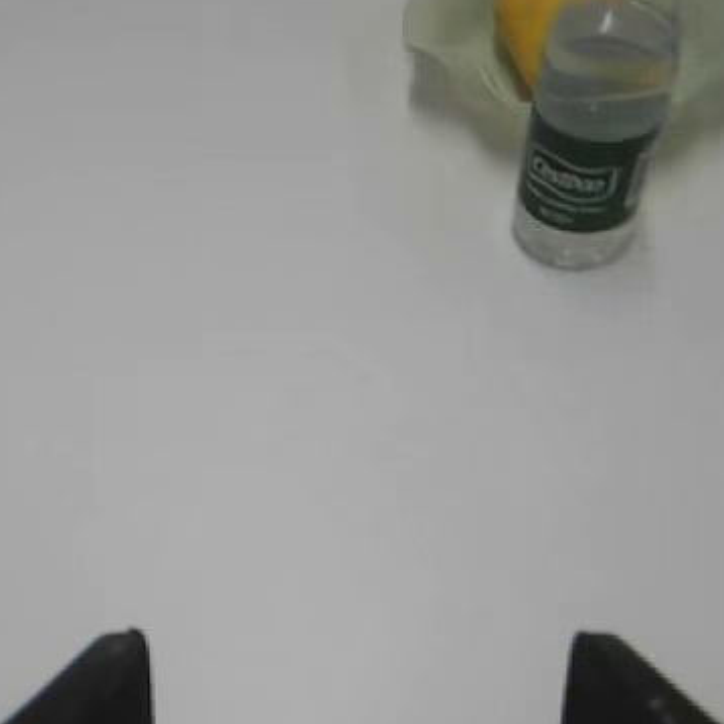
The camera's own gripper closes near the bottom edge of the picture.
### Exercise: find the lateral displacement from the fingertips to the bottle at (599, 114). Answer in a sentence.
It comes to 0.107 m right.

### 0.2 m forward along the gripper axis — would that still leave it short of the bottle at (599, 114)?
yes

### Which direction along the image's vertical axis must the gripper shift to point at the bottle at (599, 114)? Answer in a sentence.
Head up to aim at the bottle at (599, 114).

